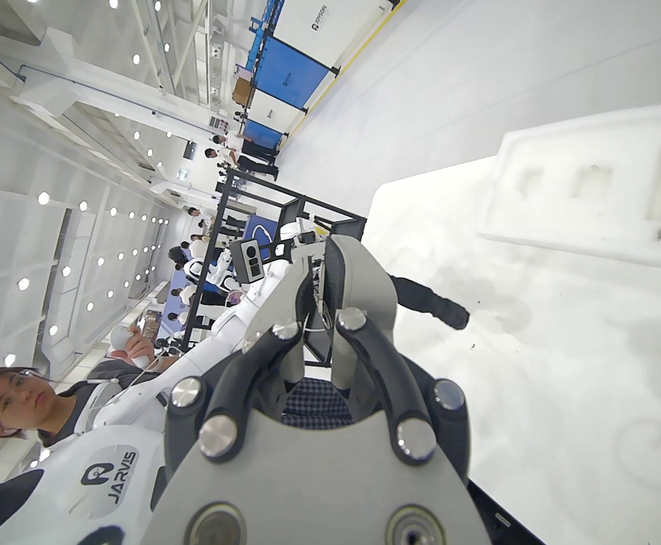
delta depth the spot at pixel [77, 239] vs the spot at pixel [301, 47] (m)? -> 1.68 metres
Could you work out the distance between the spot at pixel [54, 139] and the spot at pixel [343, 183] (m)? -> 5.43 metres
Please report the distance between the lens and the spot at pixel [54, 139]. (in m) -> 4.20 metres
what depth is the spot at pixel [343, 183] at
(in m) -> 2.89 metres
